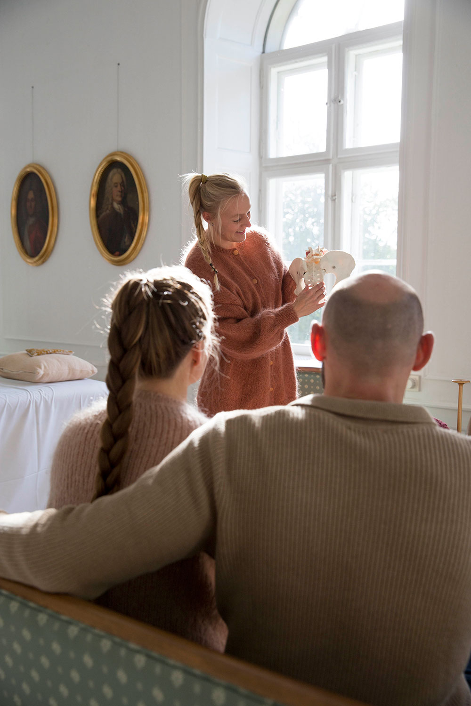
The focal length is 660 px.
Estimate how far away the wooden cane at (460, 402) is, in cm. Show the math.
Edges: (467, 380), (457, 431)
Real span ~ 29.9 cm
Span in pixels = sqrt((467 - 457)**2 + (431 - 380)**2) = 52 px
Depth = focal length * real span / span in pixels = 660 * 29.9 / 52 = 379.5 cm
